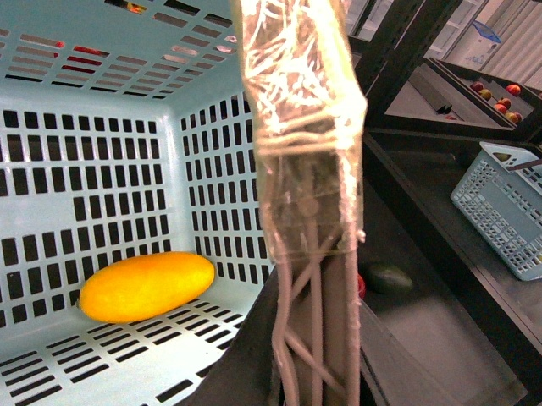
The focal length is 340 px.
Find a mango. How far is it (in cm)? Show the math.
Position in the image: (145, 286)
Edges: (78, 305), (214, 268)
Apparent span = √((214 - 78)² + (305 - 268)²) = 141 px
True span ≈ 12.0 cm
Distance from the camera = focal length × true span / apparent span = 340 × 12.0 / 141 = 28.9 cm
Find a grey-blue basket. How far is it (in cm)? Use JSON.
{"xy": [507, 211], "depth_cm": 96.7}
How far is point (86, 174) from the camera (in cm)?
29.8
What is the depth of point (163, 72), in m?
0.29
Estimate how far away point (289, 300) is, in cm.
6.6
